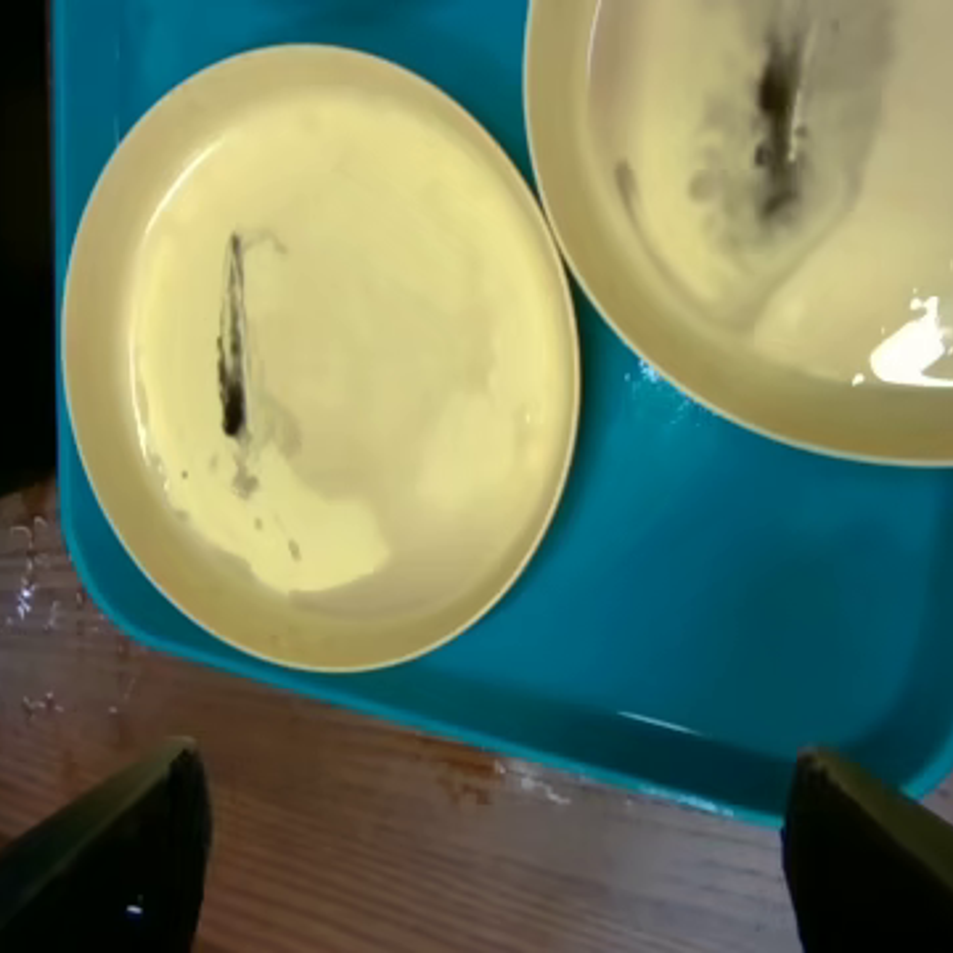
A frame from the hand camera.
forward distance from the jaw tips along the gripper's axis to the turquoise tray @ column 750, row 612 - 5.0 inches
forward distance from the jaw tips along the gripper's axis to the pale plate @ column 332, row 528 - 7.0 inches
the turquoise tray lateral position vs fingertips - right by 2.8 inches
lateral gap from the gripper to the pale plate @ column 332, row 528 - left by 2.1 inches
